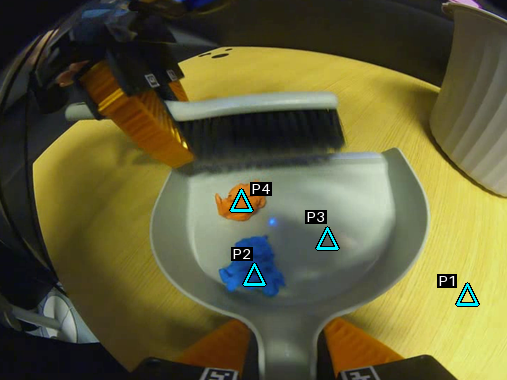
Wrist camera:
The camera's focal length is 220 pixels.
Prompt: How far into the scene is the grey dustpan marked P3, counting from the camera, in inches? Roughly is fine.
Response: 6 inches

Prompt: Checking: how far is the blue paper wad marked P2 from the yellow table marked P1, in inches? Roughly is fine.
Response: 7 inches

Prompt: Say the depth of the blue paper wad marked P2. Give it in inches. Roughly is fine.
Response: 6 inches

